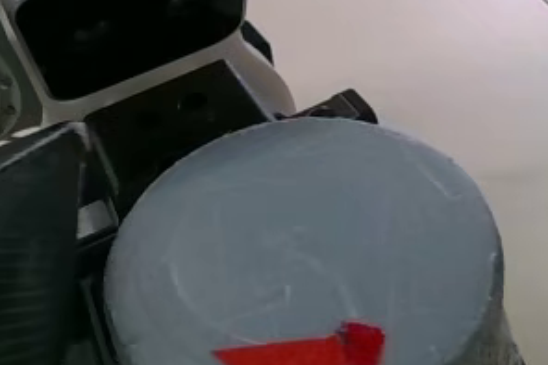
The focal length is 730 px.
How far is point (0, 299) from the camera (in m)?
0.07
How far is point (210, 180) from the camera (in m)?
0.10
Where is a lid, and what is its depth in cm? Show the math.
Pixel: (304, 273)
Endpoints: (109, 316), (500, 266)
Apparent size = √((500 - 109)² + (316 - 266)²) = 394 px
Actual size ≈ 4.6 cm
Distance from the camera = focal length × actual size / apparent size = 730 × 4.6 / 394 = 8.5 cm
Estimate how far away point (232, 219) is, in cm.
9.6
